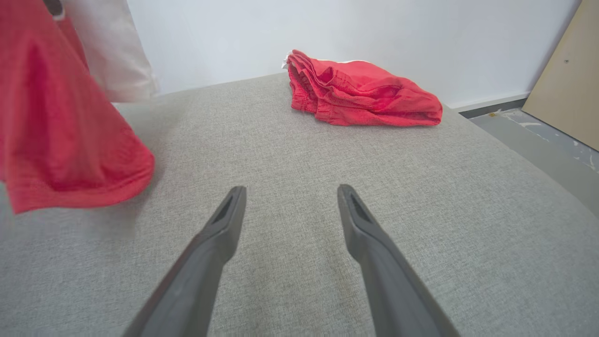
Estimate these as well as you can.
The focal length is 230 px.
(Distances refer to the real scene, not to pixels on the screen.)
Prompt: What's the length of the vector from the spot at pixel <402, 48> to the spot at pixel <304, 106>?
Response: Approximately 518 millimeters.

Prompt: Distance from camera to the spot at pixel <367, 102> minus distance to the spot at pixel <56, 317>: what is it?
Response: About 104 millimeters further away.

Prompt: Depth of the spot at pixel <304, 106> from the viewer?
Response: It's about 279 millimeters away.

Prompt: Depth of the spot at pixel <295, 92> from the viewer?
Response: Around 275 millimeters.

